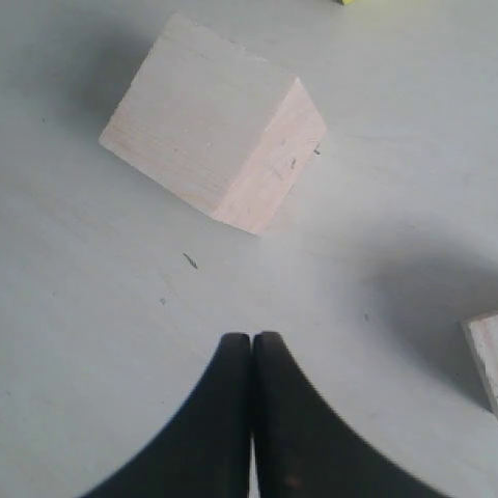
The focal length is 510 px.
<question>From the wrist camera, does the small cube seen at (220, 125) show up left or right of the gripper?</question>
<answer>Left.</answer>
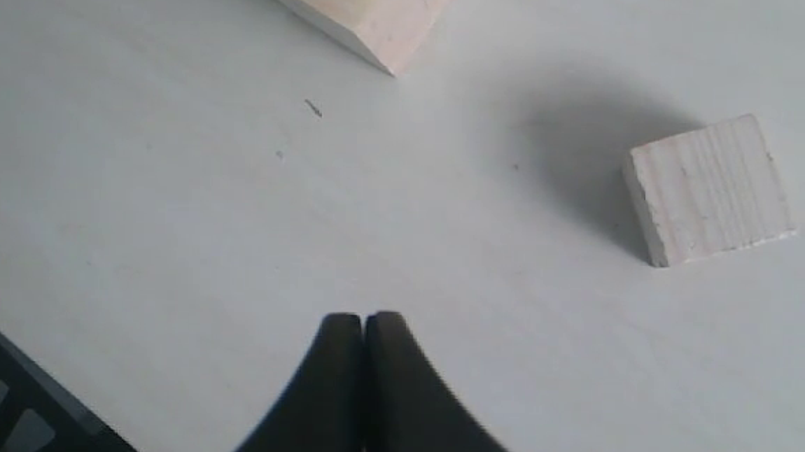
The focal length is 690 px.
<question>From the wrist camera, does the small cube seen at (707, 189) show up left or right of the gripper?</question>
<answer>Right.</answer>
